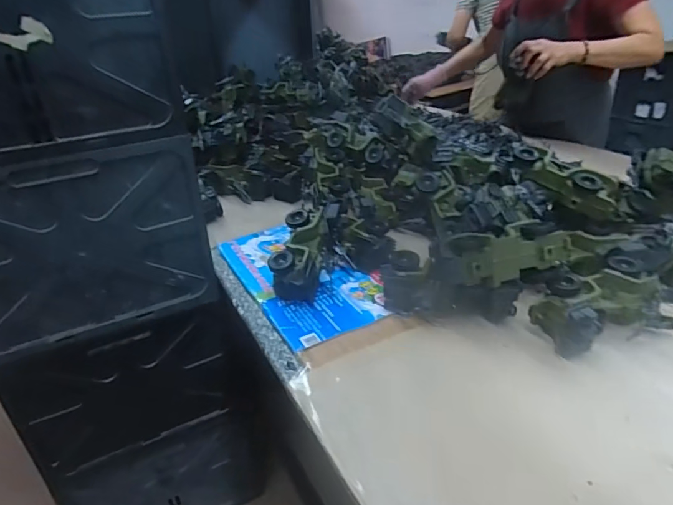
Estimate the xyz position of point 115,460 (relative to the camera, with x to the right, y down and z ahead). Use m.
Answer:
(-0.481, 0.452, 0.951)

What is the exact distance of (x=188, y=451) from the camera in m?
1.045

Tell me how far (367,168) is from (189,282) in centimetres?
50.3

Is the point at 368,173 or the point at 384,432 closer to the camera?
the point at 384,432

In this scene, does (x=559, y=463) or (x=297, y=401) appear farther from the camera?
(x=297, y=401)

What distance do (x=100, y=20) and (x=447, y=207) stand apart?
2.111 feet

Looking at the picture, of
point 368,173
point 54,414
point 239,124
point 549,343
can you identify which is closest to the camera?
point 549,343

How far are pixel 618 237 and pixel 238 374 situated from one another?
0.822m

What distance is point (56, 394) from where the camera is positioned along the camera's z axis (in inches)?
32.15

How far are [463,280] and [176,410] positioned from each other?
70.3 centimetres

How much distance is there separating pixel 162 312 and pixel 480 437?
60.5 cm

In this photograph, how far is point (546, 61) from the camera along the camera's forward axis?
119.1 cm

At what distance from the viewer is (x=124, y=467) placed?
3.175 feet

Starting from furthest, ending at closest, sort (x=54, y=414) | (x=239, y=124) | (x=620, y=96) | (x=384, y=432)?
(x=620, y=96) → (x=239, y=124) → (x=54, y=414) → (x=384, y=432)

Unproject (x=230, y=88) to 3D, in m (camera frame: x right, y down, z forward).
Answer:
(-0.423, -0.655, 1.779)

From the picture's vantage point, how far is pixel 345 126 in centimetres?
111.8

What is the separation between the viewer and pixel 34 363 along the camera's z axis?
76.8 cm

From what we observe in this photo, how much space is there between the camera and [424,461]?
508 millimetres

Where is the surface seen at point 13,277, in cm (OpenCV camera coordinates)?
(-53.8, 4.2, 71.4)

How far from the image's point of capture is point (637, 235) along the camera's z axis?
81.4 centimetres

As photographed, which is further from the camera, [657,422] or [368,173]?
[368,173]

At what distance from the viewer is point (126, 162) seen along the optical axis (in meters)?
0.722

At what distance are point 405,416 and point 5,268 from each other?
66.4 cm
